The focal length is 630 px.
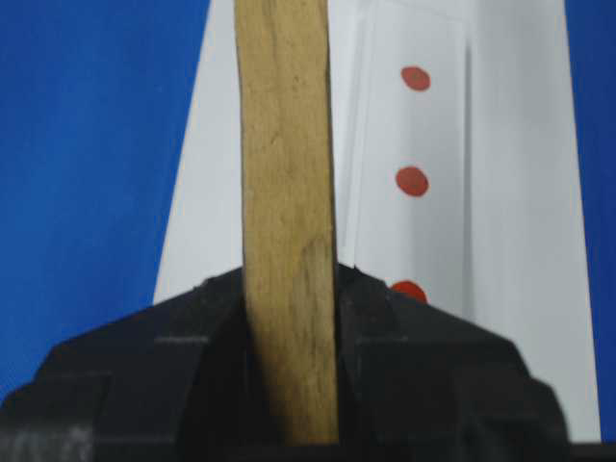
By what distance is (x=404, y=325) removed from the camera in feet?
0.300

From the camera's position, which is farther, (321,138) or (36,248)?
(36,248)

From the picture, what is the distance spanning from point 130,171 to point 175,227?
0.125ft

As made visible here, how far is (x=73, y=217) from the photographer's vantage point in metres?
0.290

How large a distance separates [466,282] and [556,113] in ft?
0.458

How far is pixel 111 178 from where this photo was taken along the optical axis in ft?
0.989

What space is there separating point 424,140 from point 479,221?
56 millimetres

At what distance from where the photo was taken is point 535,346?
32.3 centimetres

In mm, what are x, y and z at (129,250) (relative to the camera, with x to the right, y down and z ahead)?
(-81, 5, 291)

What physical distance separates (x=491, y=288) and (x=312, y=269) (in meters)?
0.239

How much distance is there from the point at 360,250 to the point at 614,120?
0.222 m

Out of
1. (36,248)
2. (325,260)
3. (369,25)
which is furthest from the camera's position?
(369,25)

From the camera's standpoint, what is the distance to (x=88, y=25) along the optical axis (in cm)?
32.7

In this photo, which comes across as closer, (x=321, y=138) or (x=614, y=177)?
(x=321, y=138)

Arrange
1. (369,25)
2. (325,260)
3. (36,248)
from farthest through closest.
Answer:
1. (369,25)
2. (36,248)
3. (325,260)

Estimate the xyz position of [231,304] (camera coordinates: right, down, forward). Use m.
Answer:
(-0.012, 0.010, 0.102)

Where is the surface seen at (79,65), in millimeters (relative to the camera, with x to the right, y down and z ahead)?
(-114, -89, 318)

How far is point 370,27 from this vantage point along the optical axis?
1.137 ft

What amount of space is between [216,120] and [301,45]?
0.703 feet

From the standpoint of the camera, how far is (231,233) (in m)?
0.301

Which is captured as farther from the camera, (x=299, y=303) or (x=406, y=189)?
(x=406, y=189)

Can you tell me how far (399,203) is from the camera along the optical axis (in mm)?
308

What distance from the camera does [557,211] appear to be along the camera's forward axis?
1.181 feet
